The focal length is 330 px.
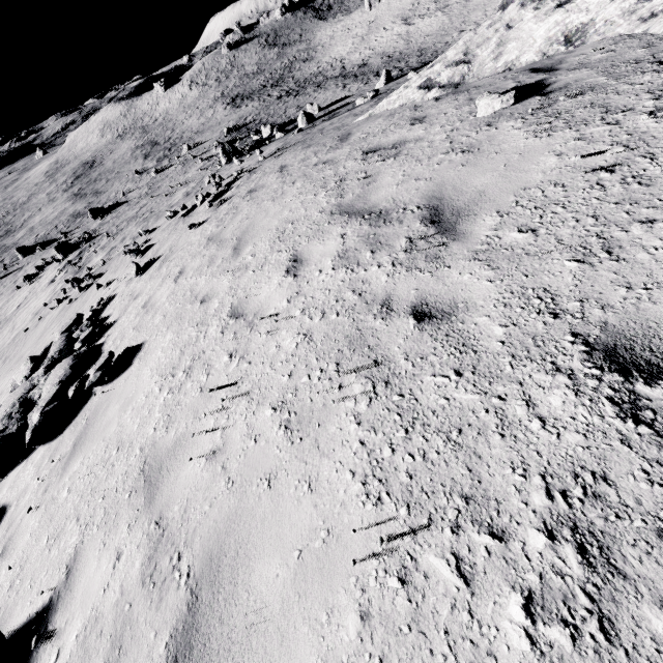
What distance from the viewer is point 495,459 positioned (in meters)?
1.82

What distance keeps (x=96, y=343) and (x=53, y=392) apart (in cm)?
216

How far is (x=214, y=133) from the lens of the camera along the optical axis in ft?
171

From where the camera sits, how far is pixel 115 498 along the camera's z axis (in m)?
3.51

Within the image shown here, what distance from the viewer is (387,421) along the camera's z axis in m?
2.29

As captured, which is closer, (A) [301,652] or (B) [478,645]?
(B) [478,645]

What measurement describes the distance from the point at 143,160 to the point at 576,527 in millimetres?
74160

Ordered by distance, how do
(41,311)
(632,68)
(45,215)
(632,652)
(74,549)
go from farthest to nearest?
1. (45,215)
2. (41,311)
3. (632,68)
4. (74,549)
5. (632,652)

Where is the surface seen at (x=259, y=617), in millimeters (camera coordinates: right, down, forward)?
(-414, 1649, 1908)

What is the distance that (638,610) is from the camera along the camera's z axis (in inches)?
49.3

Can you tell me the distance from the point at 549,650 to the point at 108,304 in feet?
39.6

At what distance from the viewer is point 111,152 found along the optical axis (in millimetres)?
79062

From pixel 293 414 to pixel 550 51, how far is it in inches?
293

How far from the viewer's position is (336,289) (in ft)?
12.0

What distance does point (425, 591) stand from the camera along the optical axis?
5.25 ft

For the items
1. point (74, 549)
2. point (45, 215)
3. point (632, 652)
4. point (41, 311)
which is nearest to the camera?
point (632, 652)

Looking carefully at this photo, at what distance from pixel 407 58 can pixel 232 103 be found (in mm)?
39842

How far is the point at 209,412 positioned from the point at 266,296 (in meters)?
1.66

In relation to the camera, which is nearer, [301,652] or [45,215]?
[301,652]

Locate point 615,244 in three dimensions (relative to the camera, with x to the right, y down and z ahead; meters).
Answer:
(1.99, -0.60, 2.31)

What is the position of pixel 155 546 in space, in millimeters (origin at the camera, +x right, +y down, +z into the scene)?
(-1449, 1774, 2736)

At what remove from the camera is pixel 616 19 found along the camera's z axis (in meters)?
5.03

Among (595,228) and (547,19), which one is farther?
(547,19)
